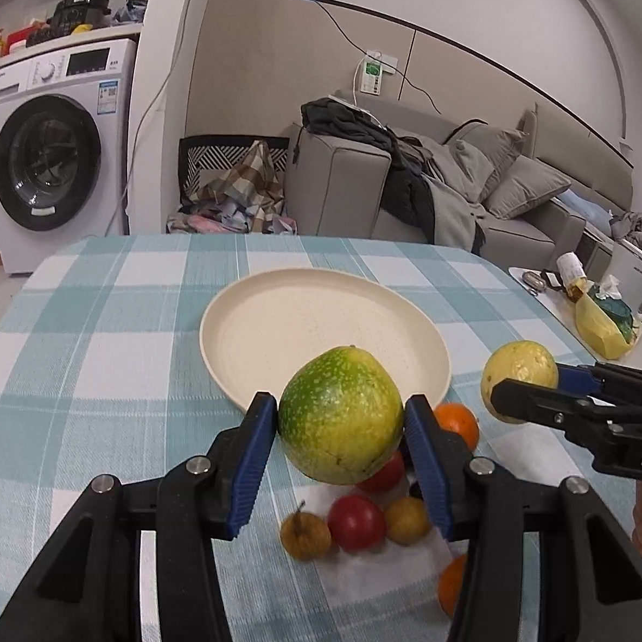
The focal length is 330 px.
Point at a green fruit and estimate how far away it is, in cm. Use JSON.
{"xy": [341, 406], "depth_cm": 10.6}
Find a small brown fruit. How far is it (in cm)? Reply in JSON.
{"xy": [305, 536], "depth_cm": 13.2}
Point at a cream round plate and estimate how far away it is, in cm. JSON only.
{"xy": [266, 323], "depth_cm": 28.3}
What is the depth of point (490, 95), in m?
1.51
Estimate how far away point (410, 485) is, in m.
0.18
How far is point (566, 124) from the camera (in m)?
1.61
